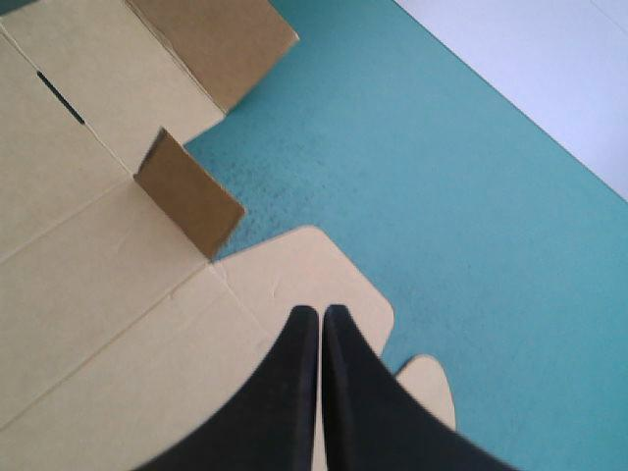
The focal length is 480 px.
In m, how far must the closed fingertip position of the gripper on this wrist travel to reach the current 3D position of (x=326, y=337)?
0.02

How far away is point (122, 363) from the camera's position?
1.204ft

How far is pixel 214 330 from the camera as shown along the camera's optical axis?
15.58 inches

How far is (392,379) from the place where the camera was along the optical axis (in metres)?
0.09

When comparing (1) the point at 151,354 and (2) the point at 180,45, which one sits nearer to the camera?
(1) the point at 151,354

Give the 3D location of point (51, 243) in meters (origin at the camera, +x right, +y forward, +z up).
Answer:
(-0.201, 0.375, -0.024)

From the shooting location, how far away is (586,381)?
1.623ft

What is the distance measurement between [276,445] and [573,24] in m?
0.74

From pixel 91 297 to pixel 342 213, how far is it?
22.8 centimetres

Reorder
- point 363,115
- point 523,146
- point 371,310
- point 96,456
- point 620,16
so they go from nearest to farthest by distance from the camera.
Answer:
1. point 96,456
2. point 371,310
3. point 363,115
4. point 523,146
5. point 620,16

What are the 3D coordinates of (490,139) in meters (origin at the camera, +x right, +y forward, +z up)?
(0.202, 0.555, 0.083)

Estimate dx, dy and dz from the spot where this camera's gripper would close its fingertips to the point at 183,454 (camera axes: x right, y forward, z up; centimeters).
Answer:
(-1.8, -6.0, 0.1)

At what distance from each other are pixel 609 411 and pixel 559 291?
4.93 inches

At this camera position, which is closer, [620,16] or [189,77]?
[189,77]

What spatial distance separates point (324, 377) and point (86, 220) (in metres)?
0.34

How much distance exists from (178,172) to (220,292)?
108mm

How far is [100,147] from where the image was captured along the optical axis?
410 mm

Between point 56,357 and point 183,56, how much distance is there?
280 mm

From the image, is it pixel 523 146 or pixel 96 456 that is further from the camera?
pixel 523 146

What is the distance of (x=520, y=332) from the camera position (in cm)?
48.8

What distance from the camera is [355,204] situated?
47.3 centimetres

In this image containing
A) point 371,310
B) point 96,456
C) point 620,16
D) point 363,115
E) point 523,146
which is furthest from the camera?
point 620,16

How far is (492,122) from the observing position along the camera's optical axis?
0.56m

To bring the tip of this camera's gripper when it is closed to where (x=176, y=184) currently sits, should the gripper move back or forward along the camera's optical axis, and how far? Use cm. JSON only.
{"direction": "forward", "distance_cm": 25.4}

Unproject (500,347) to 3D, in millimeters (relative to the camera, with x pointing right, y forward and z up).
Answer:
(183, 475, -132)

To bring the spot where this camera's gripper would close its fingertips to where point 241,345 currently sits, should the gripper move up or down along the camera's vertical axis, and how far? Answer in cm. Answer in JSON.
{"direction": "down", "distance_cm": 7.7}

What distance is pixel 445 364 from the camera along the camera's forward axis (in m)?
0.45
